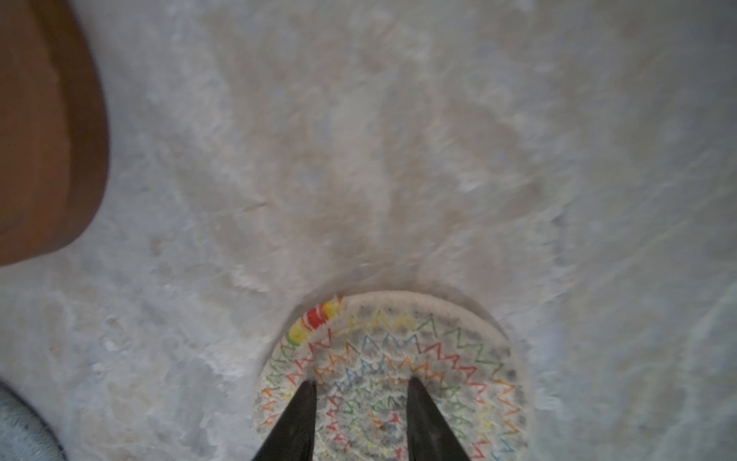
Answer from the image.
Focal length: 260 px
What lateral offset separates the whitish crochet coaster at 392,350 from the gripper's fingertips? Should be 0.6 inches right.
Point the gripper at the whitish crochet coaster at 392,350: going by the camera picture, up or down? The gripper should go up.
Find the depth of the whitish crochet coaster at 392,350. Maybe 3.6 inches.
